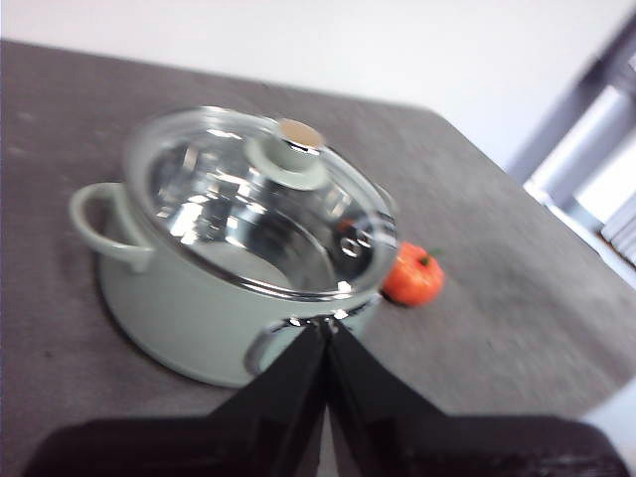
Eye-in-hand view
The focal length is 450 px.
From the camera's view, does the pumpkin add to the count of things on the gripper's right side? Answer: yes
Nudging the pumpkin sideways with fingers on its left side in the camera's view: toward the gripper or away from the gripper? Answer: away from the gripper
